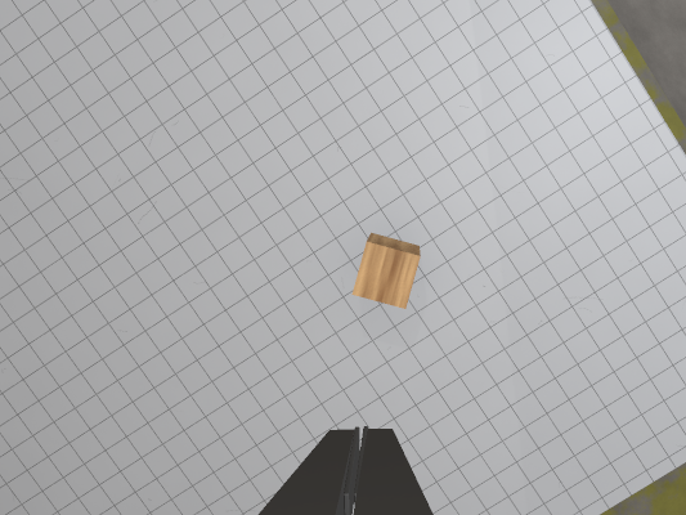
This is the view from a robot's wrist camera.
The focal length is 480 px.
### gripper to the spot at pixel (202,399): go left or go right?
From what I can see, left.

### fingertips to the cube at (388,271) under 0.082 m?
no

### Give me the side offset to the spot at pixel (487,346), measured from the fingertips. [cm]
Looks like 6.1 cm right.

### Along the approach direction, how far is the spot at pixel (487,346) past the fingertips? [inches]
Roughly 7.2 in ahead of the tips.

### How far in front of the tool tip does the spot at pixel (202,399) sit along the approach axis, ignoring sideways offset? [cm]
Close to 18.6 cm.

